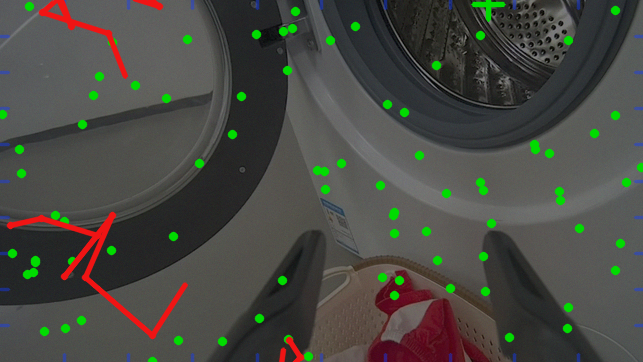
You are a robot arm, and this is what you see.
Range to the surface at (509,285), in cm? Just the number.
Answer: 7.7
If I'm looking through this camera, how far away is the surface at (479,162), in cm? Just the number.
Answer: 40.8
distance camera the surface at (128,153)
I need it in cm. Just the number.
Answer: 49.7
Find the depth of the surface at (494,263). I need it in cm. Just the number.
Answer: 8.8
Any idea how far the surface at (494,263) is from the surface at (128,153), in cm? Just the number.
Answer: 48.6
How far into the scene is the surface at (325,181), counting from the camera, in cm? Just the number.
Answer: 68.5
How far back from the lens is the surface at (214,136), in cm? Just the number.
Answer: 52.2
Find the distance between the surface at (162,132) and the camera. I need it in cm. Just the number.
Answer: 50.8
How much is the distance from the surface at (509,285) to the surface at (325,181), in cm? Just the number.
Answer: 60.9
